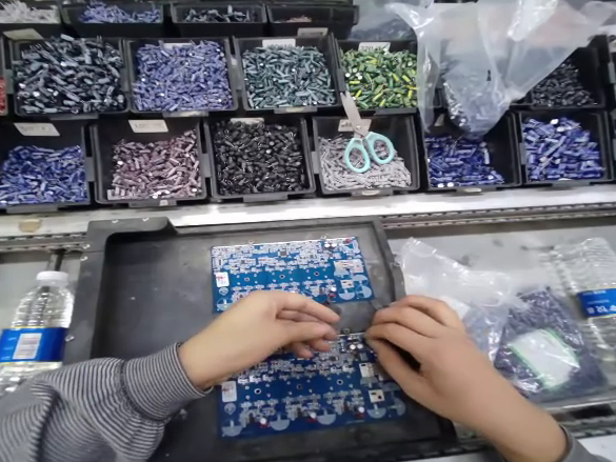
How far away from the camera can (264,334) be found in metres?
0.226

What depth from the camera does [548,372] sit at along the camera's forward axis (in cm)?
37.2

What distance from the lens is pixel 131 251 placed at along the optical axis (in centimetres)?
34.6

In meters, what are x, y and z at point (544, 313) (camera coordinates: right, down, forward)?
(0.290, 0.136, 0.426)

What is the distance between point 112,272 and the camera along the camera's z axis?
335 millimetres

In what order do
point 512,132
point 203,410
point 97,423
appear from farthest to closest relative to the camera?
1. point 512,132
2. point 203,410
3. point 97,423

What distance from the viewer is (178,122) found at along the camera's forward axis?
40.6 cm

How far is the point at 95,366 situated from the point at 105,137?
341 mm

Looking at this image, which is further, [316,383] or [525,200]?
[525,200]

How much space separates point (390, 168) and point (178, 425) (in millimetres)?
415

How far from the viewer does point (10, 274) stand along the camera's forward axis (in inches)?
16.87

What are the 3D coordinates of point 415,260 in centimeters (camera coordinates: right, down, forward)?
(14.7, 5.5, 46.9)

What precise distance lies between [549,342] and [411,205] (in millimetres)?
262

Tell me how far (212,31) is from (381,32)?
0.849 feet

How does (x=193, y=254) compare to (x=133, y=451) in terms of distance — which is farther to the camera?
(x=193, y=254)

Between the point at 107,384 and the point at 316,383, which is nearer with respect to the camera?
the point at 107,384

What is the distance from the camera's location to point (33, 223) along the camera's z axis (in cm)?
35.3

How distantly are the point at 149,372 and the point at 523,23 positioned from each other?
0.474 metres

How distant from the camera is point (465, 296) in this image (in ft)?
1.423

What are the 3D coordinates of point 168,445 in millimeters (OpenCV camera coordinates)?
(-115, 233, 257)

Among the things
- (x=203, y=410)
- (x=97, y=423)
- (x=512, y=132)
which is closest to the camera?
(x=97, y=423)

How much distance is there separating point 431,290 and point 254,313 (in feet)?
0.991

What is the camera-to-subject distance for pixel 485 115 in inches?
16.34
